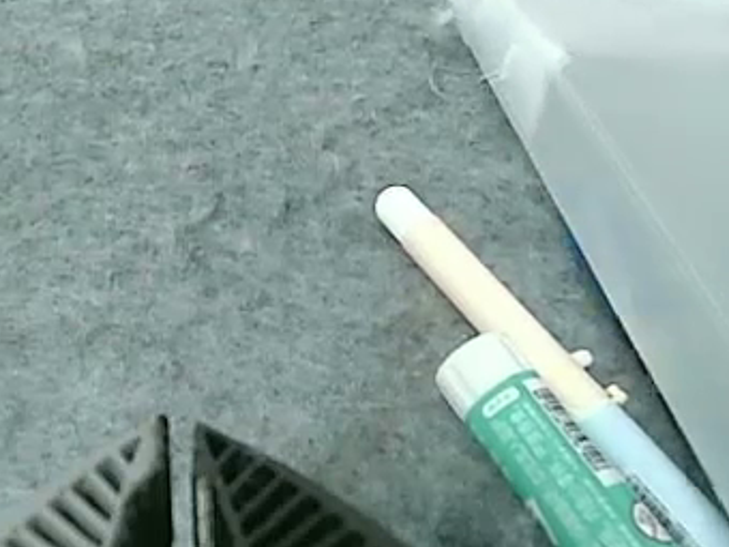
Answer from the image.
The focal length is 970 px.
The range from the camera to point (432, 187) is 291 mm.
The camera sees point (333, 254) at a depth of 272 mm.
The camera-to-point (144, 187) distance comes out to 284 mm.
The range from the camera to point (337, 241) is 275 mm.
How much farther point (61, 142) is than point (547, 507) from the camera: 85 mm.
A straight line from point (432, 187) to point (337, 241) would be 36 mm long.
